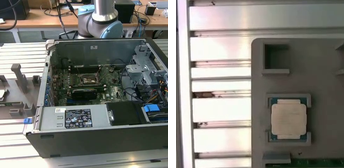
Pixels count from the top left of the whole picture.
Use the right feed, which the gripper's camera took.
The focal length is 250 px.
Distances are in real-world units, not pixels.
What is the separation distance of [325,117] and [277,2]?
0.162 metres

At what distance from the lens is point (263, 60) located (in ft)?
0.910

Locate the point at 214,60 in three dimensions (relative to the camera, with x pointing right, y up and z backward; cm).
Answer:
(-5.8, 3.1, -32.9)

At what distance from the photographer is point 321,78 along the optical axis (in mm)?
310

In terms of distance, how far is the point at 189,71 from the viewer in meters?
0.330

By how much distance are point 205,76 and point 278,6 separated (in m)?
0.133

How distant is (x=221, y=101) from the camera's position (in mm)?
327

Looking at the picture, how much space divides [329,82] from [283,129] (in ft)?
0.272

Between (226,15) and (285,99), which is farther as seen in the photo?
(226,15)

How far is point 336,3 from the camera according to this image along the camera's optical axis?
1.035ft

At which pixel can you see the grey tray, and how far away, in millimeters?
[337,123], 309 millimeters

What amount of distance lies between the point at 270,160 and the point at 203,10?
0.208 meters

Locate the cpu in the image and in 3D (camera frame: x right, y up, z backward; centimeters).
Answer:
[288, 119], at (3.6, -4.3, -29.8)

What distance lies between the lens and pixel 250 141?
31.9 cm

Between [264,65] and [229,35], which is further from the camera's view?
[229,35]

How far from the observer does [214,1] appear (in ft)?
1.083

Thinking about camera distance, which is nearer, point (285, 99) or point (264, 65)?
point (264, 65)

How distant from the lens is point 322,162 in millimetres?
303

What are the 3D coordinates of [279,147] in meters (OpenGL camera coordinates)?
(0.025, -0.081, -0.313)
